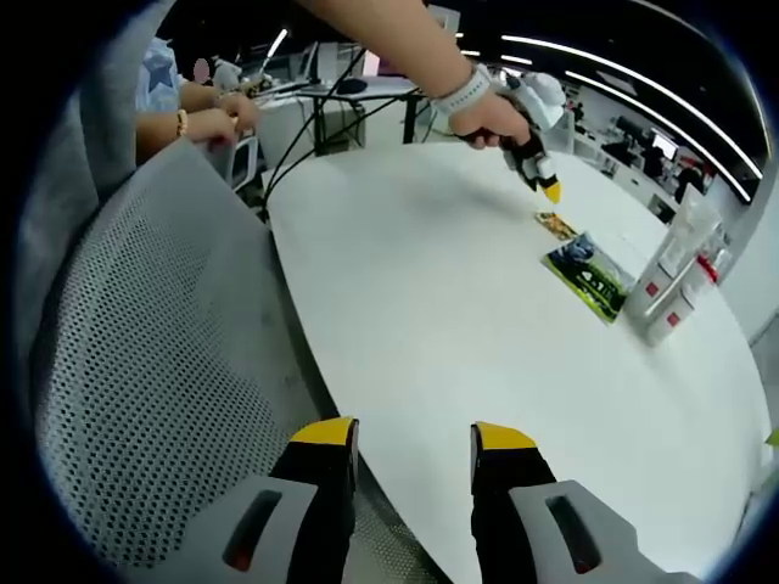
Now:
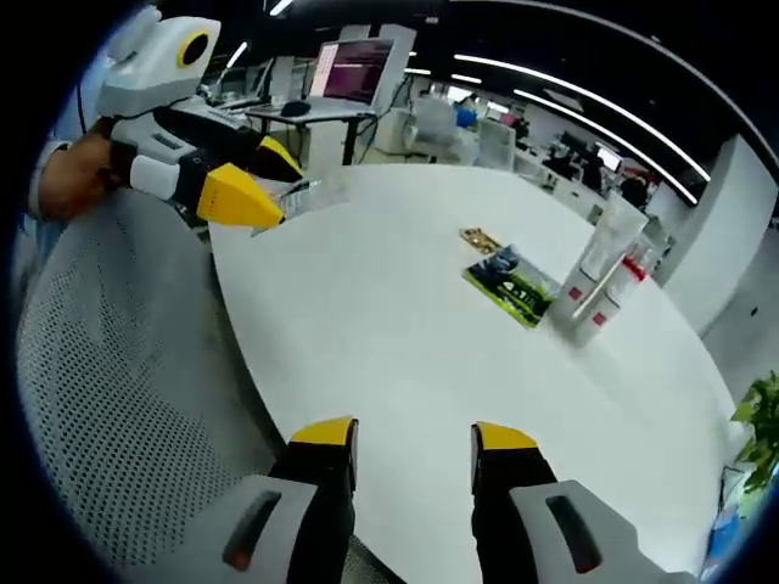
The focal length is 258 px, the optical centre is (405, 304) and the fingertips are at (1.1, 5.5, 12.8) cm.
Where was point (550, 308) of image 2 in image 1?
[626, 303]
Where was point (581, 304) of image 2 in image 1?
[655, 301]
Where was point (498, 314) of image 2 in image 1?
[577, 305]
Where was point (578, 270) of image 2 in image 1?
[656, 265]
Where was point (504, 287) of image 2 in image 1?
[583, 277]
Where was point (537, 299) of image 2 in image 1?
[613, 293]
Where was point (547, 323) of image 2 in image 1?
[622, 318]
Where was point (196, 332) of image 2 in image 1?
[254, 313]
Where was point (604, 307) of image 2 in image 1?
[678, 306]
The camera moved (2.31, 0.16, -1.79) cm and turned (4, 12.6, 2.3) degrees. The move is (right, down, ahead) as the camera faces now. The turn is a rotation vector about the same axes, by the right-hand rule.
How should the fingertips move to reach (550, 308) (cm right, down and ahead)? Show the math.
In image 1: (626, 303)
Lens distortion: too large to triangulate
Estimated depth ≈ 31.1 cm
Right of the camera ≈ 19.6 cm
Down from the camera ≈ 0.5 cm
Offset = (right, down, depth) - fingertips = (19.6, 0.5, 31.1) - (1.1, 5.5, 12.8) = (18.5, -5.0, 18.3) cm
Is that point where the fingertips would close? no
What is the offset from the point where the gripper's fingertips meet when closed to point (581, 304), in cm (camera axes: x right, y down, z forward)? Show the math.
In image 1: (655, 301)
Lens distortion: too large to triangulate
Estimated depth ≈ 27.0 cm
Right of the camera ≈ 22.0 cm
Down from the camera ≈ 0.0 cm
Offset = (right, down, depth) - fingertips = (22.0, 0.0, 27.0) - (1.1, 5.5, 12.8) = (20.9, -5.5, 14.2) cm
Is that point where the fingertips would close? no
